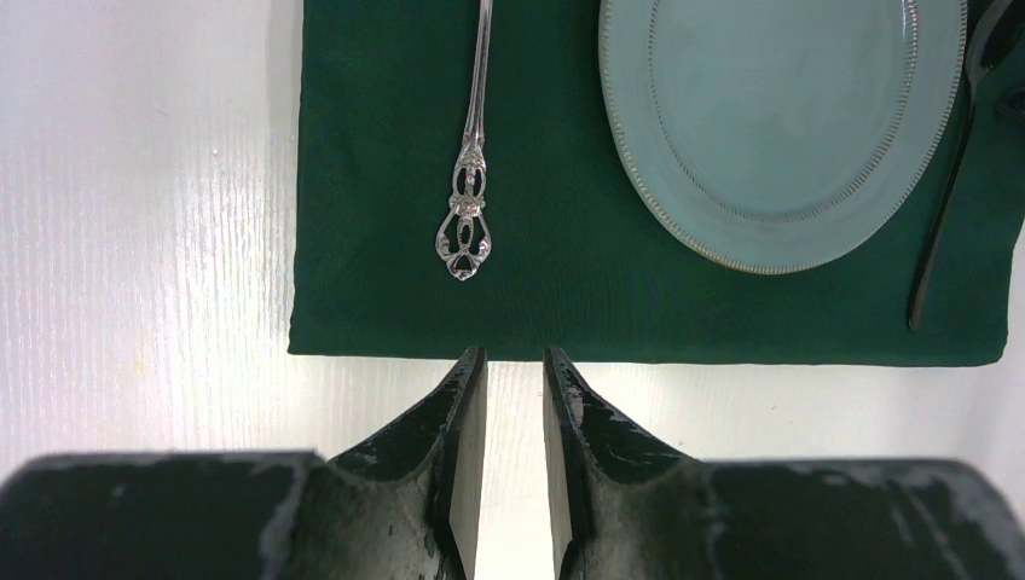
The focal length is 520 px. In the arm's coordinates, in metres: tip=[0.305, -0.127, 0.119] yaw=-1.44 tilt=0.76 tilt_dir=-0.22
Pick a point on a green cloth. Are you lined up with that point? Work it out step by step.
Green cloth: pixel (589, 284)
Where the gripper would land, going straight down: (450, 295)
Error right in the image ≈ 0.071 m
Error up in the image ≈ 0.001 m
Image right, in the arm's axes = (cos(yaw), sin(yaw)) = (cos(-1.44), sin(-1.44)) = (0.130, -0.991)
Image up, in the arm's axes = (-sin(yaw), cos(yaw)) = (0.991, 0.130)
Move = error right * image right + error up * image up = 0.071 * (0.130, -0.991) + 0.001 * (0.991, 0.130) = (0.010, -0.070) m
Target = tip + move = (0.305, -0.127) + (0.010, -0.070) = (0.315, -0.197) m
Distance to move = sqrt(0.010^2 + (-0.070)^2) = 0.071 m
Lined up (within 0.02 m)? 0.071 >= 0.02, so no
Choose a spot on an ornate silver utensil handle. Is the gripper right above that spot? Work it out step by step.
Ornate silver utensil handle: pixel (468, 175)
Where the gripper would land, going straight down: (450, 295)
Error right in the image ≈ 0.010 m
Error up in the image ≈ 0.054 m
Image right, in the arm's axes = (cos(yaw), sin(yaw)) = (cos(-1.44), sin(-1.44)) = (0.130, -0.991)
Image up, in the arm's axes = (-sin(yaw), cos(yaw)) = (0.991, 0.130)
Move = error right * image right + error up * image up = 0.010 * (0.130, -0.991) + 0.054 * (0.991, 0.130) = (0.055, -0.003) m
Target = tip + move = (0.305, -0.127) + (0.055, -0.003) = (0.360, -0.130) m
Distance to move = sqrt(0.055^2 + (-0.003)^2) = 0.055 m
Lined up (within 0.02 m)? 0.055 >= 0.02, so no
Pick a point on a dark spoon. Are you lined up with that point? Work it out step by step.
Dark spoon: pixel (997, 29)
Where the gripper would land, going straight down: (450, 295)
Error right in the image ≈ 0.324 m
Error up in the image ≈ 0.139 m
Image right, in the arm's axes = (cos(yaw), sin(yaw)) = (cos(-1.44), sin(-1.44)) = (0.130, -0.991)
Image up, in the arm's axes = (-sin(yaw), cos(yaw)) = (0.991, 0.130)
Move = error right * image right + error up * image up = 0.324 * (0.130, -0.991) + 0.139 * (0.991, 0.130) = (0.180, -0.303) m
Target = tip + move = (0.305, -0.127) + (0.180, -0.303) = (0.485, -0.430) m
Distance to move = sqrt(0.180^2 + (-0.303)^2) = 0.352 m
Lined up (within 0.02 m)? 0.352 >= 0.02, so no
